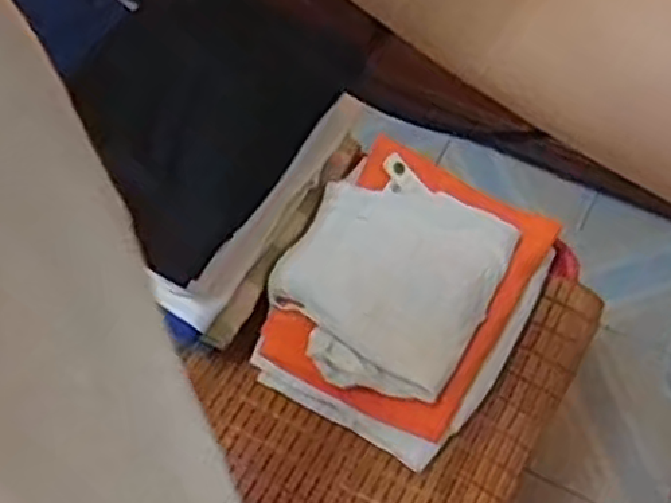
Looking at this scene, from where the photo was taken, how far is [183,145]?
2.939ft

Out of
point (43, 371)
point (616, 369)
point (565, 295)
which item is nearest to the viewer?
point (43, 371)

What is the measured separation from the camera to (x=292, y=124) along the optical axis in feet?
2.996

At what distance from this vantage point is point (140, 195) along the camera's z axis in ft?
2.912

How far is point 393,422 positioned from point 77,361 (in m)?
0.447

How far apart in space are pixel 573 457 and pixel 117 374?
3.571 feet

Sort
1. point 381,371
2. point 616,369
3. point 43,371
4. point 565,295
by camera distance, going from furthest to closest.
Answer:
1. point 616,369
2. point 565,295
3. point 381,371
4. point 43,371

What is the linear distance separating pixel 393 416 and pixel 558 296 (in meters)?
0.252

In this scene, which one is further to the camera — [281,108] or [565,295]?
[565,295]

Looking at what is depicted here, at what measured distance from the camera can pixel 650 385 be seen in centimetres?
149.5

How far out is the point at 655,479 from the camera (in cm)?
145.0

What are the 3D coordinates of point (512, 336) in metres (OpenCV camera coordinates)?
(0.196, 0.095, 0.969)

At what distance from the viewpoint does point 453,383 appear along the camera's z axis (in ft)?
2.922

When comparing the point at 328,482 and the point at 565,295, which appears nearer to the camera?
the point at 328,482

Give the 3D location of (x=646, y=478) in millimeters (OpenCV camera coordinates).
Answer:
(518, 378, 1453)

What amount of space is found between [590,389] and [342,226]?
740 mm

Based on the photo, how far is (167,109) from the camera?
881 mm

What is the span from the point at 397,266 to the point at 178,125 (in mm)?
274

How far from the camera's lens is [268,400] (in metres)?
0.966

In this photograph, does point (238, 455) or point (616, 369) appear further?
point (616, 369)

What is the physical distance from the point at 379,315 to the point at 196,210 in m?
0.220

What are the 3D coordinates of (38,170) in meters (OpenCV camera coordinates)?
(-0.143, -0.039, 0.428)

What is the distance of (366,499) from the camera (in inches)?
35.60
